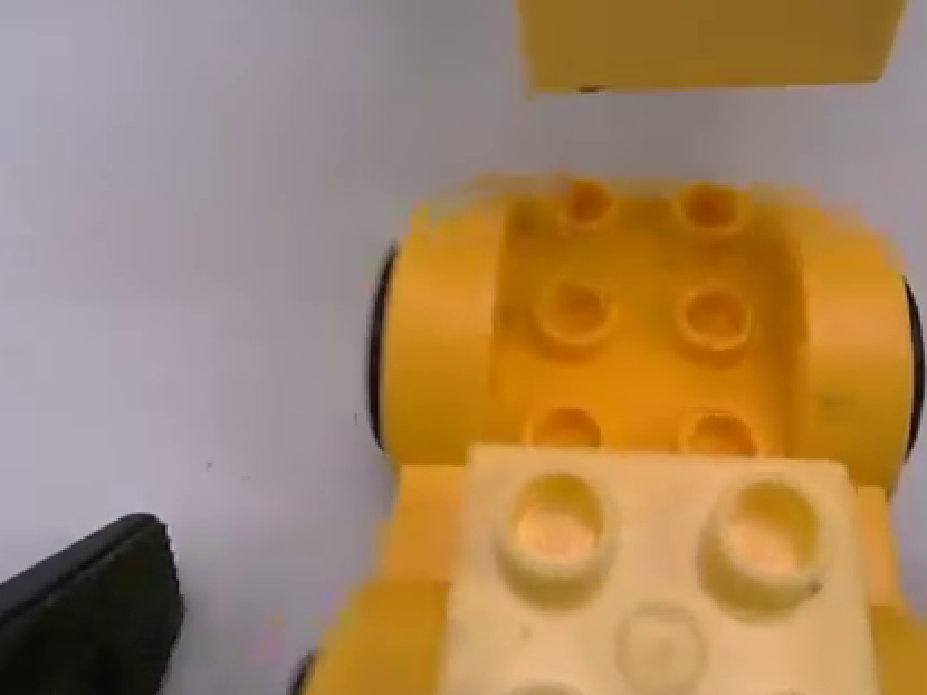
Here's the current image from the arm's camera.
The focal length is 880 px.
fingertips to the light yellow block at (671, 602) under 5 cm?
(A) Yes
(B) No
(A) Yes
